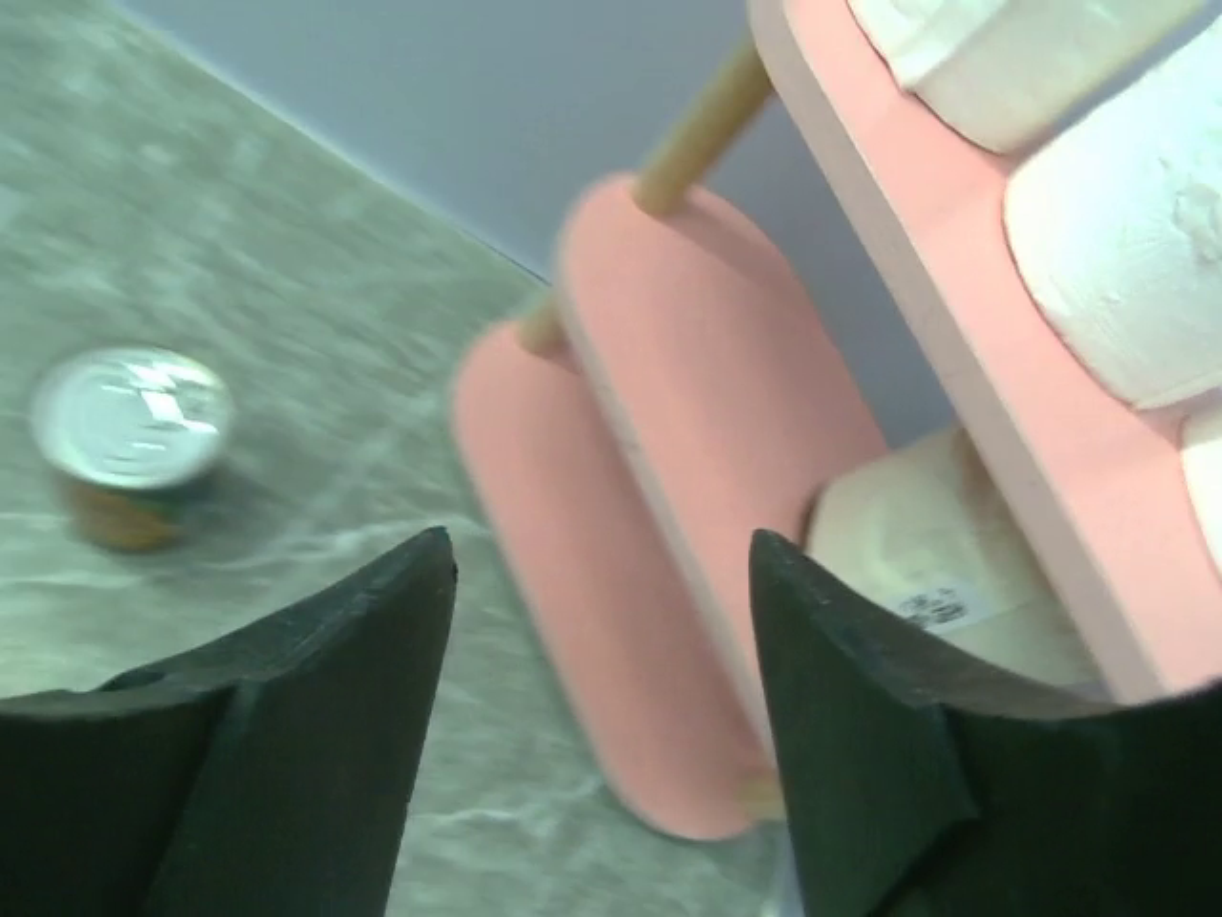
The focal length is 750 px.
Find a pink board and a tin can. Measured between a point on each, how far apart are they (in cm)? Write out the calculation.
Pink board: pixel (617, 621), depth ≈ 50.9 cm
Tin can: pixel (134, 421), depth ≈ 33.7 cm
Gap across the image ≈ 25.2 cm
Depth gap = 50.9 - 33.7 = 17.2 cm
Distance = √(gap across the image² + depth gap²) = √(25.2² + 17.2²) = 30.5 cm
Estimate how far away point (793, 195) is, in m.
0.50
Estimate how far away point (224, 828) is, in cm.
6.7
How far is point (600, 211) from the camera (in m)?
0.41
